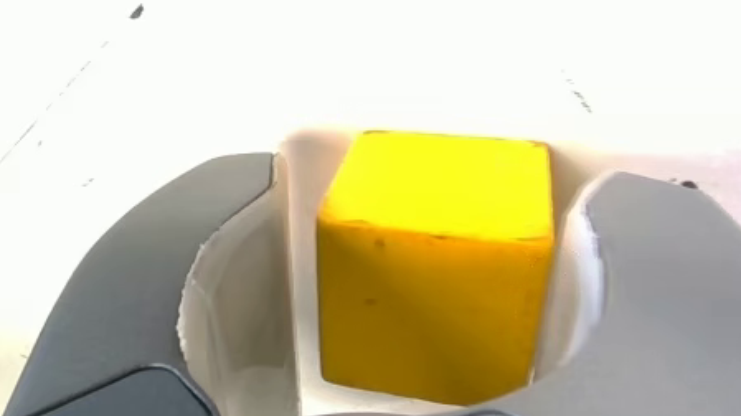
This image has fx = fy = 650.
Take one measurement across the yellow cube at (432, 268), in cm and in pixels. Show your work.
Real size ≈ 5.5 cm
Edge pixels: (423, 400), (443, 135)
Size in the image = √((443 - 423)² + (400 - 135)²) = 266 px
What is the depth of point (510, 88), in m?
0.13
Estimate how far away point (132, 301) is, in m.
0.08
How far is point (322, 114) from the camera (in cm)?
14.7
